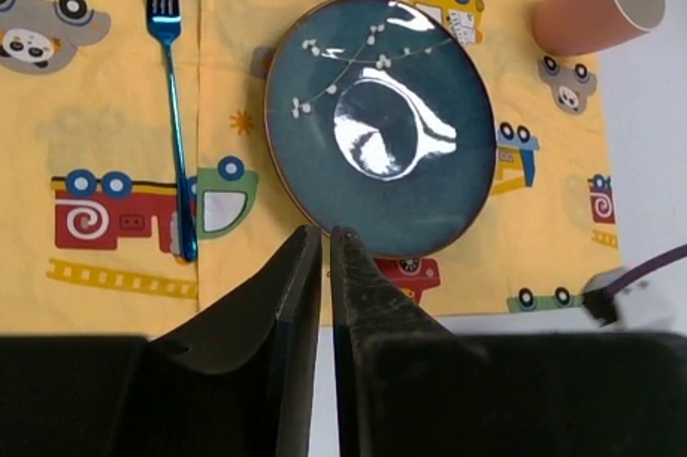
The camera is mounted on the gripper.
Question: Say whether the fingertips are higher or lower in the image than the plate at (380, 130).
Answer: lower

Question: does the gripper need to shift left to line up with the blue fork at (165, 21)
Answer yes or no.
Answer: yes

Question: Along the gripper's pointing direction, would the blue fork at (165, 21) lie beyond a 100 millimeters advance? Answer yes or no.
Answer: yes

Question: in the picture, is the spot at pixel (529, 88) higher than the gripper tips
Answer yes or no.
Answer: yes

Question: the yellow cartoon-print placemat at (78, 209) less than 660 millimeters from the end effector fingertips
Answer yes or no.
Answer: yes

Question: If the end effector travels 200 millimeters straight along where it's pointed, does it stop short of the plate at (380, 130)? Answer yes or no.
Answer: yes

